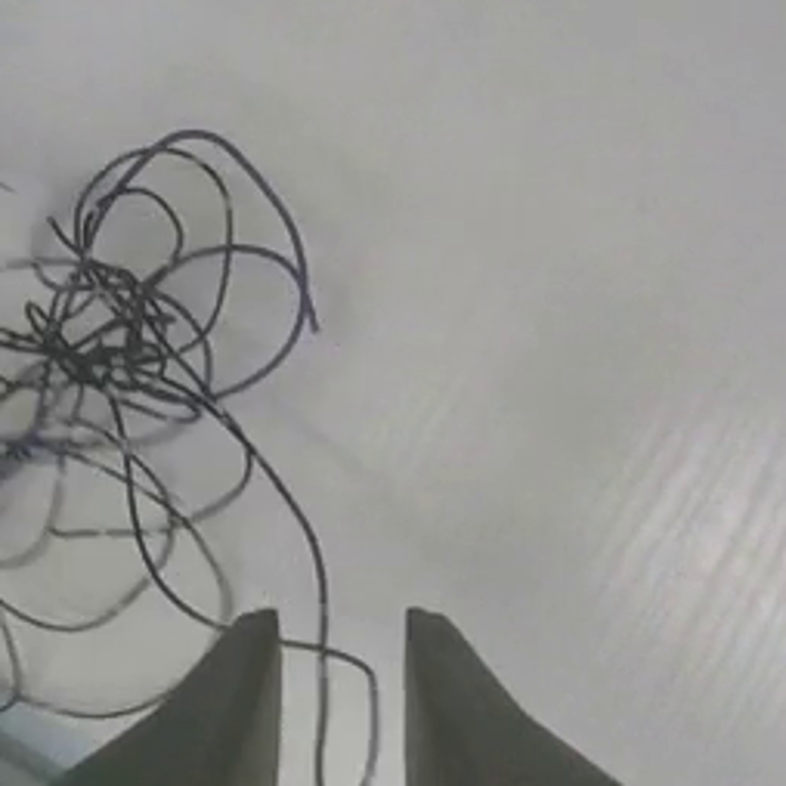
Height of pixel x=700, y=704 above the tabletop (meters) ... 0.000
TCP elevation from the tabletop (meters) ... 0.178
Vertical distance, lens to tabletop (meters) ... 0.325
